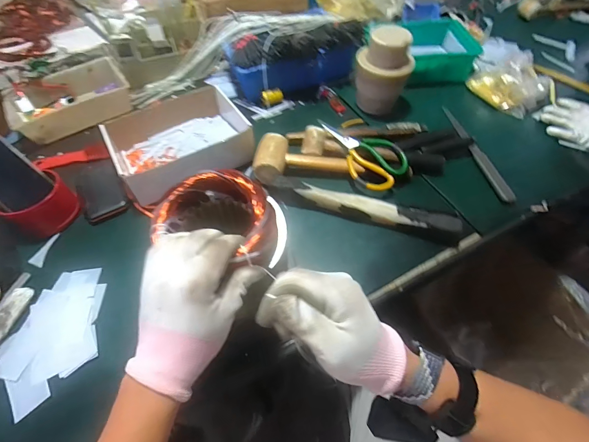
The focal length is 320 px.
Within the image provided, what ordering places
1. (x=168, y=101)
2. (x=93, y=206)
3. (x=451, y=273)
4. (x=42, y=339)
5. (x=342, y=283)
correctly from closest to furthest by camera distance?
(x=342, y=283) < (x=42, y=339) < (x=93, y=206) < (x=168, y=101) < (x=451, y=273)

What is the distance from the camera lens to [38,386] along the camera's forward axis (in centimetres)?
40.1

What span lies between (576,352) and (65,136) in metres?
1.364

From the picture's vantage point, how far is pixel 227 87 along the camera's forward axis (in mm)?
820

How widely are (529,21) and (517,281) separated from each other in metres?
0.798

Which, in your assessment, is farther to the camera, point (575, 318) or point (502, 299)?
point (502, 299)

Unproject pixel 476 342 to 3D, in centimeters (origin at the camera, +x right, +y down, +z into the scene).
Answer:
(59.4, 39.7, 103.1)

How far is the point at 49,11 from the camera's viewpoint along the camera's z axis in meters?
1.091

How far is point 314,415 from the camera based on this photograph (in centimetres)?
100.8

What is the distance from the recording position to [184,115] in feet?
2.301

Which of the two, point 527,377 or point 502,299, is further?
point 502,299

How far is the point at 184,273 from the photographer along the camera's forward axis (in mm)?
275

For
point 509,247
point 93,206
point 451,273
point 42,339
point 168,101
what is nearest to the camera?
point 42,339

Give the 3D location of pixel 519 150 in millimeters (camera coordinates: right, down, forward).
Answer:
(502, -158, 706)

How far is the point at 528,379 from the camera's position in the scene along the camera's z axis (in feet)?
2.583

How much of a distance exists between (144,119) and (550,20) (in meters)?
1.267

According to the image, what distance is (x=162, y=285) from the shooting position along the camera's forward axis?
0.890 feet

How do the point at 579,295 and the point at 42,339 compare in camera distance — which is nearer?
the point at 42,339

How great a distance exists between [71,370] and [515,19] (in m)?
1.459

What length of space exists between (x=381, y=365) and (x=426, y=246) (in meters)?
0.312

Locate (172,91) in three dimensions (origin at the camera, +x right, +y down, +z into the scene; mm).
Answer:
(-317, -338, 824)

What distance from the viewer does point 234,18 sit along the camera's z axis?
0.796 meters

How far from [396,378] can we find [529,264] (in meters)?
0.839
